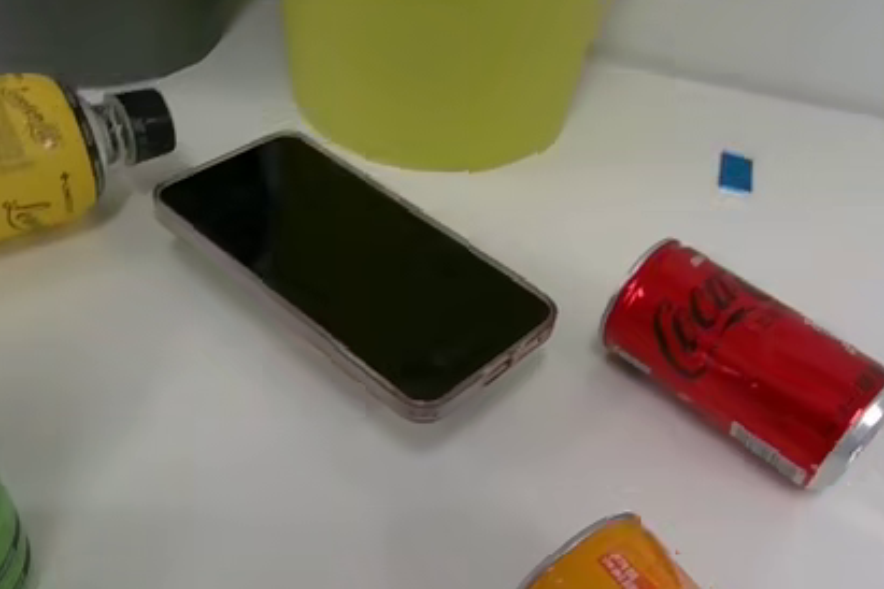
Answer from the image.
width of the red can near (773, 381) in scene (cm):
5.1
